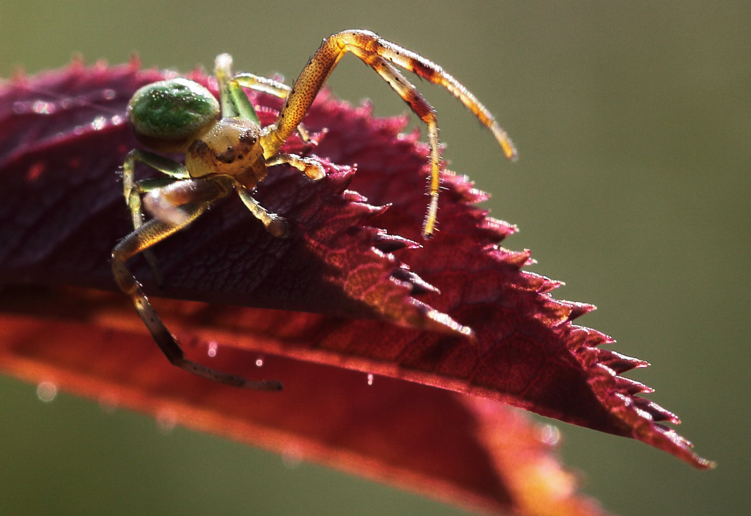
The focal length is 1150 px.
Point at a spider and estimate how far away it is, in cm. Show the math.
Location: (247, 156)
Edge pixels: (112, 252), (415, 54)
Size in the image = √((415 − 112)² + (252 − 54)²) = 362 px
Physical size ≈ 1.1 cm
Depth = focal length × physical size ÷ size in the image = 1150 × 1.1 ÷ 362 = 3.5 cm
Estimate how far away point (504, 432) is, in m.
0.033
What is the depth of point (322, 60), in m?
0.035
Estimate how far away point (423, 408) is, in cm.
3.2
